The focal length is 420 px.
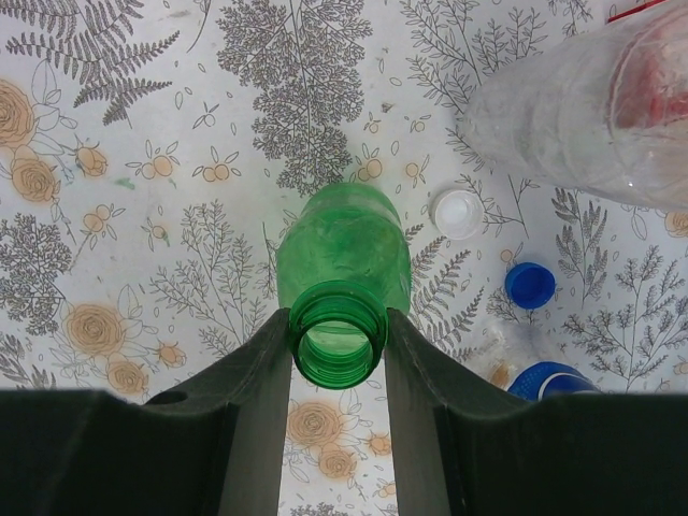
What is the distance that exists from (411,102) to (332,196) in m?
0.08

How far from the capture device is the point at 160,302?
290 millimetres

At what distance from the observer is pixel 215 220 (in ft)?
0.90

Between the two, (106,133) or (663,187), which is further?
(106,133)

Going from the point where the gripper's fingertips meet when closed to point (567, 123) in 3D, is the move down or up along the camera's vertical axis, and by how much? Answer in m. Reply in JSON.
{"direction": "up", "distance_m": 0.067}

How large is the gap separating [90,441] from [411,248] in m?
0.26

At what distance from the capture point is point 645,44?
119 mm

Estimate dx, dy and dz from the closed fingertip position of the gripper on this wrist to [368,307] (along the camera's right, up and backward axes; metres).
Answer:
(0.009, 0.005, 0.019)

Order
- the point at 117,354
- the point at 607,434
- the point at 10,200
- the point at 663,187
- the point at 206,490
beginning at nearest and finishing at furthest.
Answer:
the point at 607,434 < the point at 206,490 < the point at 663,187 < the point at 10,200 < the point at 117,354

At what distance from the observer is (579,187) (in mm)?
158

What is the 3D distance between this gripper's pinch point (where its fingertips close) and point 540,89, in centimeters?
12.0

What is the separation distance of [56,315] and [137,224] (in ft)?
0.30

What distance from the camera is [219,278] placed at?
0.938 ft

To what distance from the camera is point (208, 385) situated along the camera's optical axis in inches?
3.14

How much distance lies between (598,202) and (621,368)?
0.432 ft

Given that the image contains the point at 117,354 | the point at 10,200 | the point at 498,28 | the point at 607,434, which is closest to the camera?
the point at 607,434

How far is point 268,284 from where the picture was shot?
28.8 centimetres

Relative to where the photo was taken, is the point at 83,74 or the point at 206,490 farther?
the point at 83,74

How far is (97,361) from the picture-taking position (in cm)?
30.1

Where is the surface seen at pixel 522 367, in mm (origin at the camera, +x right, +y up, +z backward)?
(132, -77, -311)

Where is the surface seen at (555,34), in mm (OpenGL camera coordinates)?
(125, 135, -248)

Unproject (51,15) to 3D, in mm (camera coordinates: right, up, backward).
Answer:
(-167, 140, -238)

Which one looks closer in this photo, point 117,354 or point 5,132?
point 5,132

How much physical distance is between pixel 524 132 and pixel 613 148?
5.5 centimetres

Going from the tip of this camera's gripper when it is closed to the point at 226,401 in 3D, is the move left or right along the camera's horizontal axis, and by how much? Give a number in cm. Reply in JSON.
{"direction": "left", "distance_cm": 1.8}

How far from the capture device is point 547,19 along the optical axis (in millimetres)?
245

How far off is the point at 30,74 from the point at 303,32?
0.534 ft
